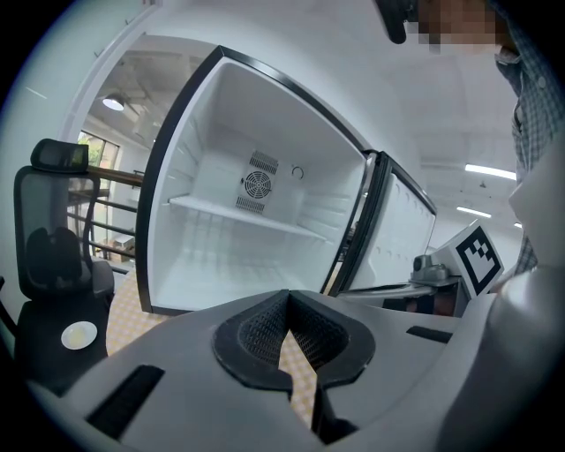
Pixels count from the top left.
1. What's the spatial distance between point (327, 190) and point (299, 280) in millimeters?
288
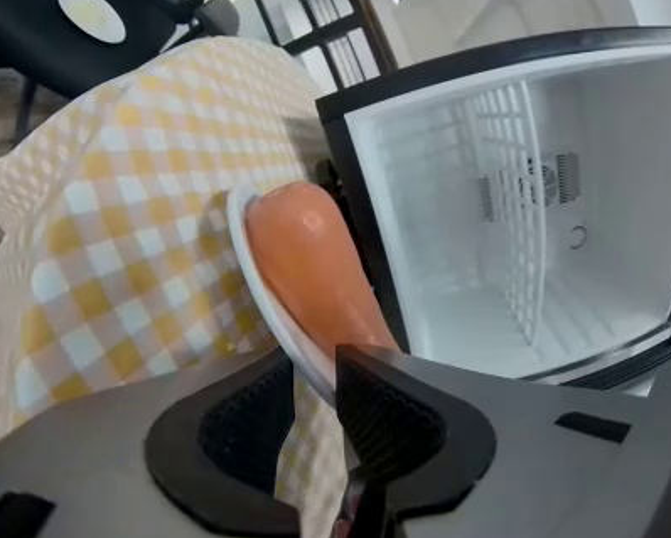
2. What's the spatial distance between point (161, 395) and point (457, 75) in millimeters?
260
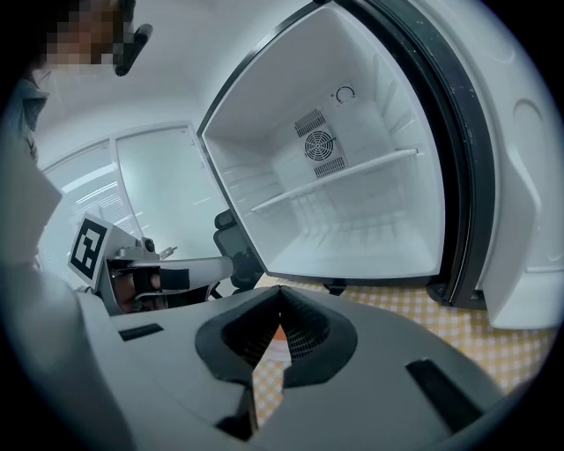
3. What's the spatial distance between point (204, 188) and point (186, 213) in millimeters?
357
